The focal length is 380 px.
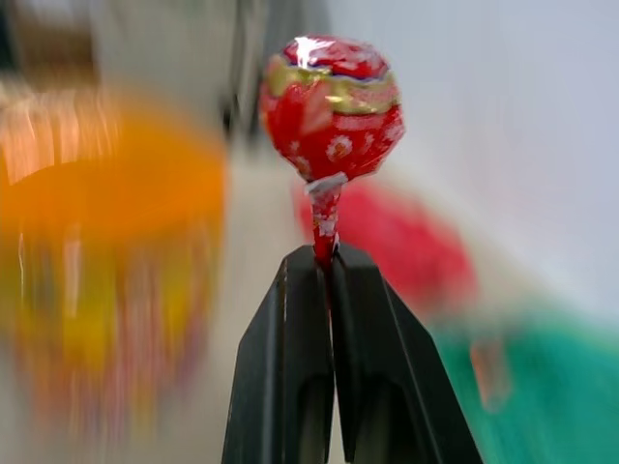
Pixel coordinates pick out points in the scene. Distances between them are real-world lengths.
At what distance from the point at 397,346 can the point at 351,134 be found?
0.041 m

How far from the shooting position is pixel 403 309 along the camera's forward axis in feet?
0.229

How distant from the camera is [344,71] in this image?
0.252ft

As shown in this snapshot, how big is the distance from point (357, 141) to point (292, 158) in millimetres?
13

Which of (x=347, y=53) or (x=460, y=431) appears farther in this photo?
(x=347, y=53)

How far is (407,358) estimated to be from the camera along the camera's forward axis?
0.062 m

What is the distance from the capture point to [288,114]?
0.075 m

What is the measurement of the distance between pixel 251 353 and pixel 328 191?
1.40 inches

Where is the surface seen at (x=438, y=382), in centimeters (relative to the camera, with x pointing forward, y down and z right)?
(6.1, 2.4, 2.1)

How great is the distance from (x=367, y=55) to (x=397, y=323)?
5.7 cm

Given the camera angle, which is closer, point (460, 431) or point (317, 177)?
point (460, 431)

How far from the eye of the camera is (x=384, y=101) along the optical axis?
3.13 inches

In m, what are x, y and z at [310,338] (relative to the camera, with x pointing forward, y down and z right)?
(0.064, 0.018, 0.001)

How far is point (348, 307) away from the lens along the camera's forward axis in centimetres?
6.9

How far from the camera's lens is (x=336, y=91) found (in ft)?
0.243

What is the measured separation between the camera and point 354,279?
0.075m

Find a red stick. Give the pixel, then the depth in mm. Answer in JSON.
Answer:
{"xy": [332, 109], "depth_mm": 73}
